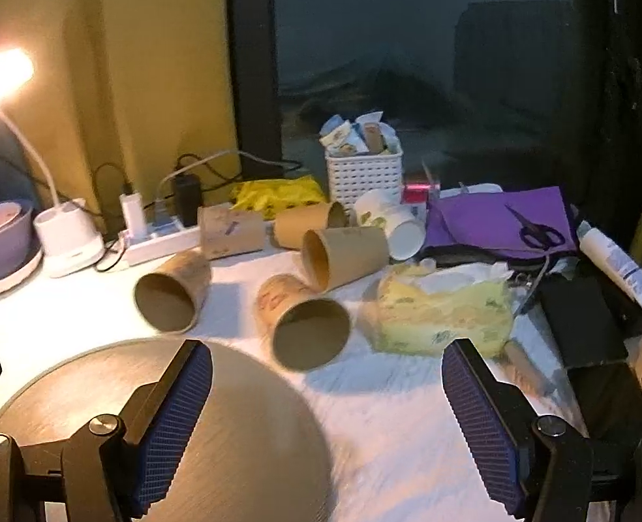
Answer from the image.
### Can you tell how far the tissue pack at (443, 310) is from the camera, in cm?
From the lens, the tissue pack at (443, 310) is about 33 cm away.

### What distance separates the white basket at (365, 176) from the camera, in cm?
The distance from the camera to the white basket at (365, 176) is 52 cm.

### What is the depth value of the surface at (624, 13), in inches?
From the viewpoint of this photo, the surface at (624, 13) is 23 in away.

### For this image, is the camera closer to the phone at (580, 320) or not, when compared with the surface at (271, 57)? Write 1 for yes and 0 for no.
1

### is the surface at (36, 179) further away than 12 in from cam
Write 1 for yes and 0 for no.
1

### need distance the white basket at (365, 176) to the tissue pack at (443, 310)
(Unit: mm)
The direct distance between the white basket at (365, 176) and the tissue pack at (443, 310) works out to 247 mm.

